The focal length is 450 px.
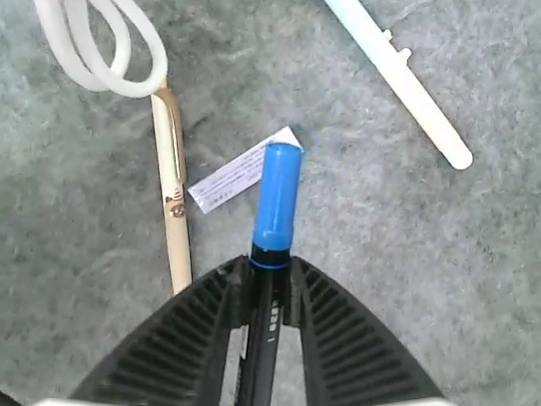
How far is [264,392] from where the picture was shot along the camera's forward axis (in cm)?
13.0

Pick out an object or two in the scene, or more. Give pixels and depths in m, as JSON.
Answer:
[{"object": "pale white pen", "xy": [384, 49], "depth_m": 0.221}, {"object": "blue cap", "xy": [276, 198], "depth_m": 0.127}, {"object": "small paper label", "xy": [232, 178], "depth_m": 0.244}, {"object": "cream pen", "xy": [177, 233], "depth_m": 0.248}]

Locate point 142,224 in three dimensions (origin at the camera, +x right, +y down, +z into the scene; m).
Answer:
(-0.070, 0.012, 0.254)

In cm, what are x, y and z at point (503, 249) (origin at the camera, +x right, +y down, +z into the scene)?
(13.2, 2.7, 24.8)

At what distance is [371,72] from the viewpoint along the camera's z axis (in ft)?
0.759

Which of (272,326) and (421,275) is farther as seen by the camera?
(421,275)

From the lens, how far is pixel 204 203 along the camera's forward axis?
0.247 meters

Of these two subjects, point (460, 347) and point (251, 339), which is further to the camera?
point (460, 347)

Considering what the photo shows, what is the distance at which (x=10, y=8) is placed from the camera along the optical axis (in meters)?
0.230

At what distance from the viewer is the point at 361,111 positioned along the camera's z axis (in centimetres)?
23.5

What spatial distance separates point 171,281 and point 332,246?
0.094m

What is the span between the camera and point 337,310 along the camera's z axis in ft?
0.357

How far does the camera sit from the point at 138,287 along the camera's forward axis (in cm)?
26.0

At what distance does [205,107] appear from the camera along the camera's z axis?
238 mm

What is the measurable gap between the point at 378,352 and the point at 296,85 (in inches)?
6.61

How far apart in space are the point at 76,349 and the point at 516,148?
0.887 ft

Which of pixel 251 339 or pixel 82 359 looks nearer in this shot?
pixel 251 339

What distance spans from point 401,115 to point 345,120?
1.17 inches
